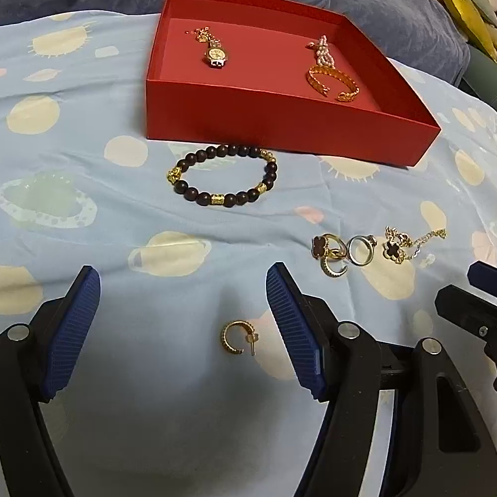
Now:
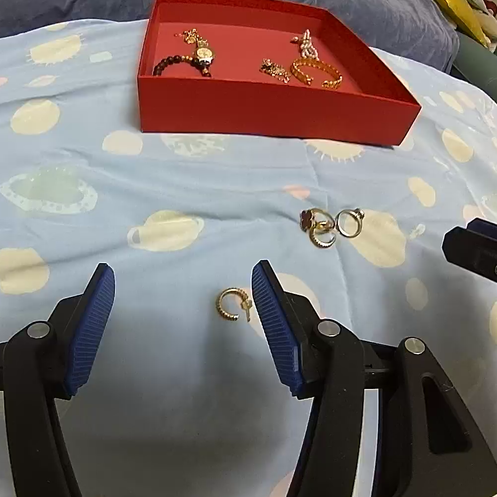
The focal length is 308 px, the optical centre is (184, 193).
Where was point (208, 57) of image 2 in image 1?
[220, 58]
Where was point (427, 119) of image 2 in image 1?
[441, 138]
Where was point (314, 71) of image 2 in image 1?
[331, 80]
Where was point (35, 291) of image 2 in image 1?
[27, 312]
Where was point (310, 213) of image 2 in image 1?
[323, 239]
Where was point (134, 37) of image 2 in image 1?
[142, 32]
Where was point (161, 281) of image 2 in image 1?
[163, 309]
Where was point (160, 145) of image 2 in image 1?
[166, 155]
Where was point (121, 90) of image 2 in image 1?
[127, 90]
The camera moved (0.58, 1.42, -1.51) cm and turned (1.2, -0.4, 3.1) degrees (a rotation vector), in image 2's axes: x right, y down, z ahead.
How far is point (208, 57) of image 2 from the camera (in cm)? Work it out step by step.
In image 1: (220, 58)
Lens distortion: too large to triangulate
Depth by eye ≈ 29.5 cm
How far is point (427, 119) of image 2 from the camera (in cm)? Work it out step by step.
In image 1: (441, 138)
Lens distortion: too large to triangulate
Depth by eye ≈ 27.1 cm
